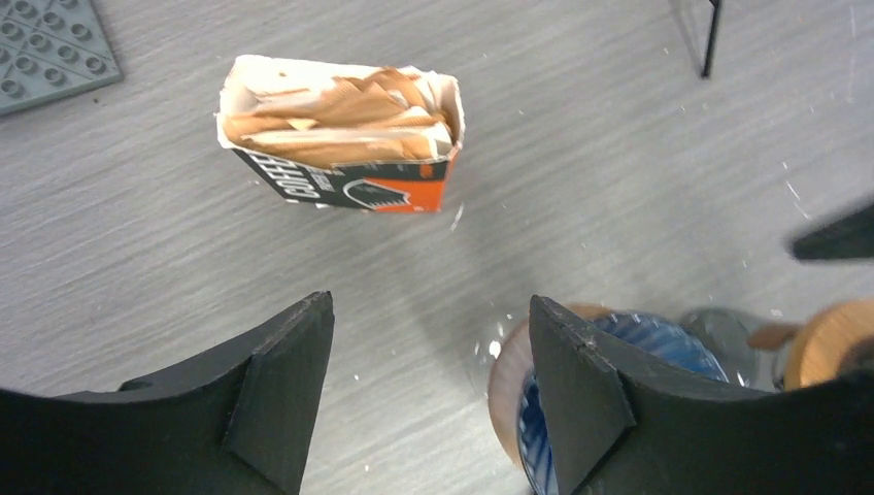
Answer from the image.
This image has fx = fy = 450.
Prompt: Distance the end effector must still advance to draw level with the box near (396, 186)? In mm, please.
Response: 151 mm

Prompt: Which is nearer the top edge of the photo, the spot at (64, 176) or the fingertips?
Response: the spot at (64, 176)

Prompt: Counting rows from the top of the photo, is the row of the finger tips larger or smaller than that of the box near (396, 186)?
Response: larger

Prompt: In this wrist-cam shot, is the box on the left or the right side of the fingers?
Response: left

